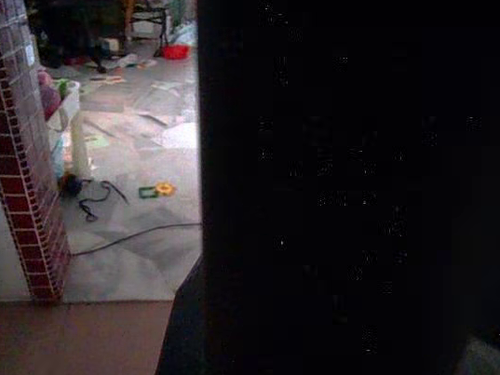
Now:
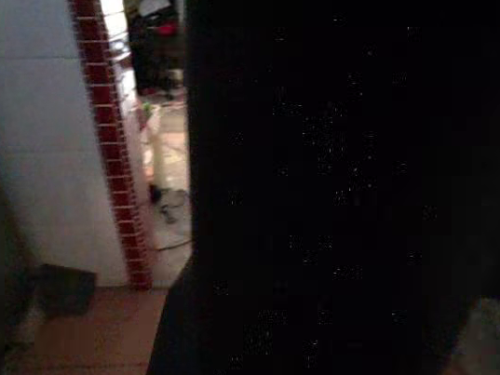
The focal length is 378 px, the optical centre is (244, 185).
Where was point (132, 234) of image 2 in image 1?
[33, 244]
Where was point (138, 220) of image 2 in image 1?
[40, 227]
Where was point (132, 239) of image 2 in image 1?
[33, 250]
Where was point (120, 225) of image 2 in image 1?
[16, 234]
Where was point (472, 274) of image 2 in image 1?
on the gripper
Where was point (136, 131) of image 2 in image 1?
[39, 117]
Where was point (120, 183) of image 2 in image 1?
[15, 184]
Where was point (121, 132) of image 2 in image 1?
[14, 121]
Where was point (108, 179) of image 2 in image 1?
out of view
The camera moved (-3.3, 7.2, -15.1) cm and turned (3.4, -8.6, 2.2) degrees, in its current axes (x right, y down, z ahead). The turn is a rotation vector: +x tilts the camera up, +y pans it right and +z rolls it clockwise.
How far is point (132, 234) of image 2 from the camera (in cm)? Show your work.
Same point in image 1: (33, 244)
Lens distortion: small
Corrected for the turn = (33, 244) rotated by (-3.4, 8.6, -2.2) degrees = (103, 269)
Shift in y = 269 - 234 = 35 px
Pixels from centre = 269 - 185 = 84 px
Depth = (focal length × move down - pixels from centre × move ahead) / shift = (378 × 7.2 - 84 × (-15.1)) / 35 = (2721.6 - (-1268.4)) / 35 = 3990 / 35 = 114.0 cm
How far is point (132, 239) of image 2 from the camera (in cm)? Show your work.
Same point in image 1: (33, 250)
Lens distortion: small
Corrected for the turn = (33, 250) rotated by (-3.4, 8.6, -2.2) degrees = (103, 275)
Shift in y = 275 - 239 = 36 px
Pixels from centre = 275 - 185 = 90 px
Depth = (focal length × move down - pixels from centre × move ahead) / shift = (378 × 7.2 - 90 × (-15.1)) / 36 = (2721.6 - (-1359)) / 36 = 4080.6 / 36 = 113.3 cm
